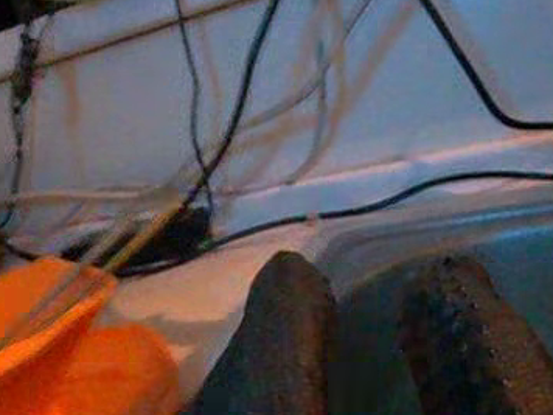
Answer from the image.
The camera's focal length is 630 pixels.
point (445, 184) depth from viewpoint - 19.2 in
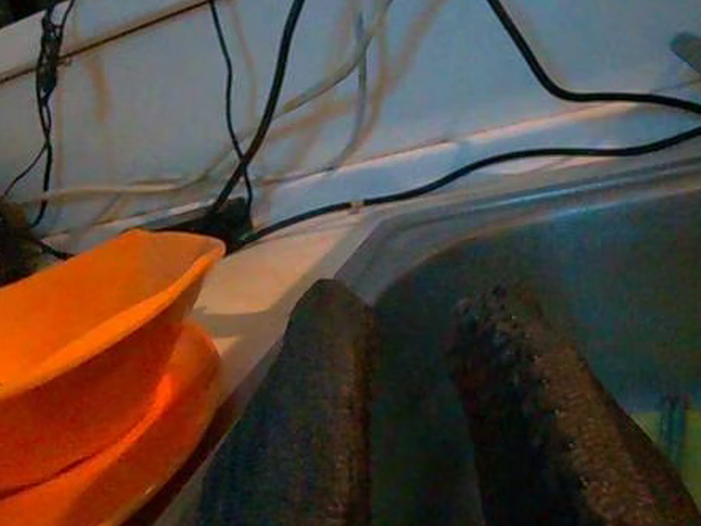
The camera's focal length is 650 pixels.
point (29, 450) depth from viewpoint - 9.0 in
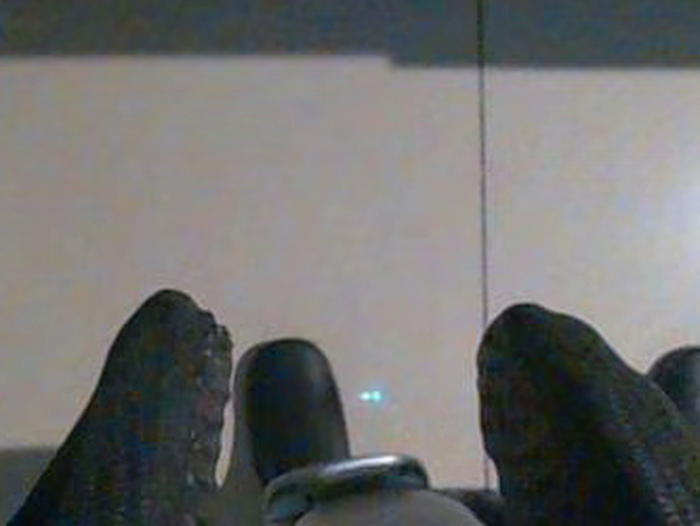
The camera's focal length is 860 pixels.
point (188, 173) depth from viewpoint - 23.8 in
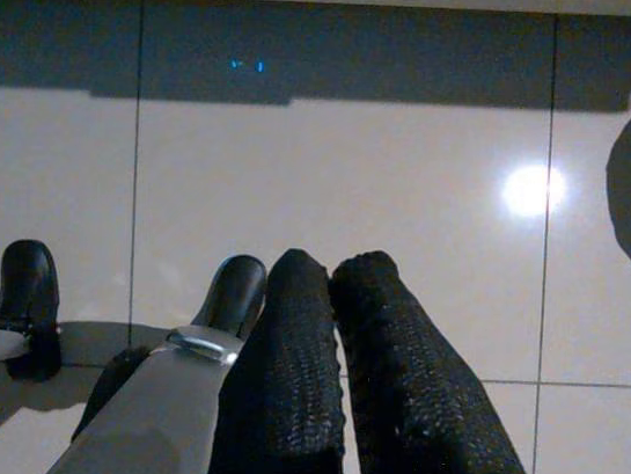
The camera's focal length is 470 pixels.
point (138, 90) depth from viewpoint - 24.5 in
